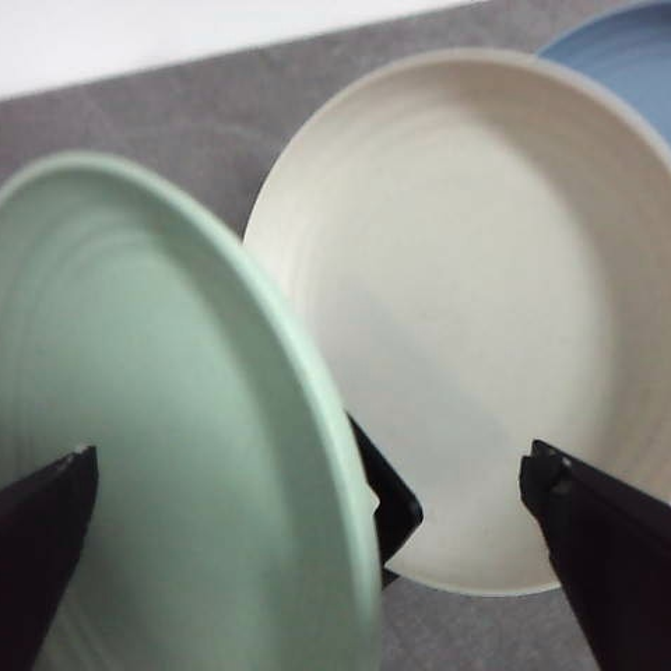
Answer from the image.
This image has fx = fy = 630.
Input: Given the gripper's current pointing direction, how far ahead of the fingertips is the green plate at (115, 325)?
Output: 4.9 centimetres.
Input: In gripper terms, how much left/right and up/down until the tool tip points at the green plate?
Output: Left: 5.4 centimetres; up: 1.4 centimetres.
